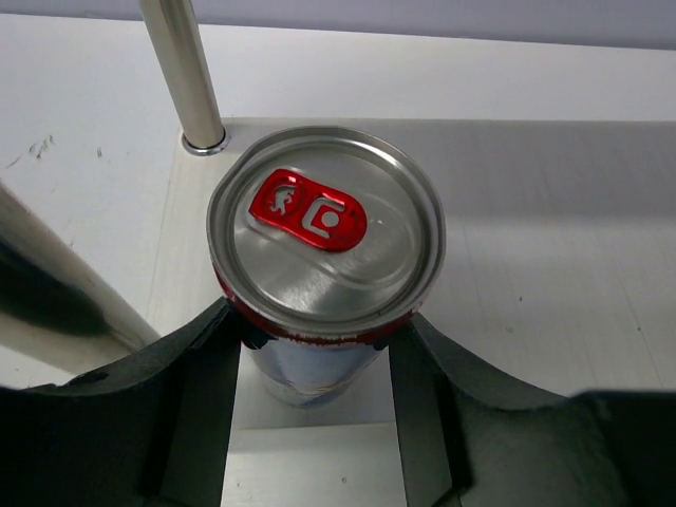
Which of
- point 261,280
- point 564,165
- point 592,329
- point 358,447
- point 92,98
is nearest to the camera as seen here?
point 261,280

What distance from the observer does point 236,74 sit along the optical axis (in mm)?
389

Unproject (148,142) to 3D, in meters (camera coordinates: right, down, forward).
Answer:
(-0.158, -0.096, 0.346)

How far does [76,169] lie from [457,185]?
0.295 meters

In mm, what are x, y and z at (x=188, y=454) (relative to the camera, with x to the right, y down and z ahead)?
(-32, 43, 88)

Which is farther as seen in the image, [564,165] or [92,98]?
[92,98]

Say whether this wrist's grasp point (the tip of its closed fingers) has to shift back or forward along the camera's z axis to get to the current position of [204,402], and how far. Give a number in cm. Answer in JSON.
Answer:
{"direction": "back", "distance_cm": 5.2}

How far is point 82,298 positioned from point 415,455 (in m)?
0.086

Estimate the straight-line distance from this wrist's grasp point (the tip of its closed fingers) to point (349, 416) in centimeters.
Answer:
7.6

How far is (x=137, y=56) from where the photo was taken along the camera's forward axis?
393 mm

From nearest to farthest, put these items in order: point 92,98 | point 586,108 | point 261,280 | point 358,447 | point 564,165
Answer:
point 261,280, point 358,447, point 564,165, point 92,98, point 586,108

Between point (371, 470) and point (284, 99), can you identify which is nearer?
point (371, 470)

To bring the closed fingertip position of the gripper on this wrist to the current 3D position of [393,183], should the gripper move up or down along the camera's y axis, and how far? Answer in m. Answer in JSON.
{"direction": "up", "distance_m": 0.035}

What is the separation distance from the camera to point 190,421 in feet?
0.291

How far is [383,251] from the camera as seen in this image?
88 mm

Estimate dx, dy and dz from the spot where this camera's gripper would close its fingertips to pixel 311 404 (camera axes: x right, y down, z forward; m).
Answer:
(-0.006, 0.049, 0.038)

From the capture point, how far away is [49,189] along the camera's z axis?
32.0 cm

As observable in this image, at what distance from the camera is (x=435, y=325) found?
0.220 metres

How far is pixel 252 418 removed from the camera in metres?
0.193

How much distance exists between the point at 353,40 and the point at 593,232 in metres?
0.301

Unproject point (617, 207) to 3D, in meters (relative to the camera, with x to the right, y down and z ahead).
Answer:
(0.181, -0.031, 0.263)

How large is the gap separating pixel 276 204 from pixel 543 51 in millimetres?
460

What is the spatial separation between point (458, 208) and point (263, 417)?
16.4 centimetres

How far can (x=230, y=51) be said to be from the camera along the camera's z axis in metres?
0.404

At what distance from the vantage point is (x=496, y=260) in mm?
240

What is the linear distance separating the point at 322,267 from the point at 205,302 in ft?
0.490

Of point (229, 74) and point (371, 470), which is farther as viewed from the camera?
point (229, 74)
